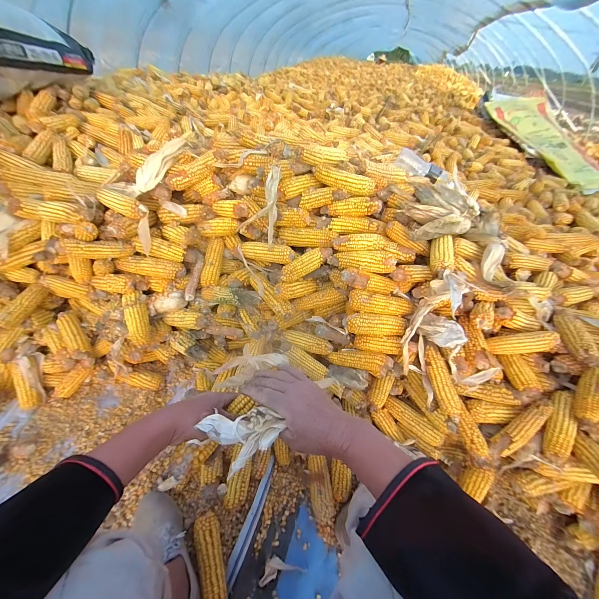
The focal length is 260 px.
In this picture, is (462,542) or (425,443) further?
(425,443)

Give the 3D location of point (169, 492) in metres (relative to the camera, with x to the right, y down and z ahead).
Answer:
(-0.319, 0.471, 0.636)

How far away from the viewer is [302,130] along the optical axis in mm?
1247

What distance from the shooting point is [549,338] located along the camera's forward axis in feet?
2.107

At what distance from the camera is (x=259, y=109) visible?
178.3cm

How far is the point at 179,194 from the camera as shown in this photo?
826 millimetres

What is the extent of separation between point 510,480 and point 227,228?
1.042m

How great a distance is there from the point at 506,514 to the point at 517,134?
8.365ft

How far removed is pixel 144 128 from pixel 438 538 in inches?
60.00

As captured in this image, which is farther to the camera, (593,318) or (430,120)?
(430,120)

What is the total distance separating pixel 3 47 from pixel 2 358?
0.980m

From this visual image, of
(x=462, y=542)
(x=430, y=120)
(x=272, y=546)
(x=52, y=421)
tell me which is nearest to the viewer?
(x=462, y=542)

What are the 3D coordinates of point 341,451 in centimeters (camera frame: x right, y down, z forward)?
(4.8, 17.5, 29.9)

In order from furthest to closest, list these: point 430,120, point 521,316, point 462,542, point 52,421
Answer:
point 430,120, point 52,421, point 521,316, point 462,542

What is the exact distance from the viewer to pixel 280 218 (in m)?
0.745

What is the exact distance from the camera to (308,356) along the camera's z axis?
712mm

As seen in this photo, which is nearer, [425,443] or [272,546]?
[272,546]

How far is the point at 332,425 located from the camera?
0.309m

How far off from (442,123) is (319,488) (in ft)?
7.967

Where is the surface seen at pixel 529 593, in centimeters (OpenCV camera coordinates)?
(18.4, 23.6, 20.8)

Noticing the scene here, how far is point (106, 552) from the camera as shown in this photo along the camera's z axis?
27.4 cm

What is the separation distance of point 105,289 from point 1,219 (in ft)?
0.975

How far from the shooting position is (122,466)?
27.8cm
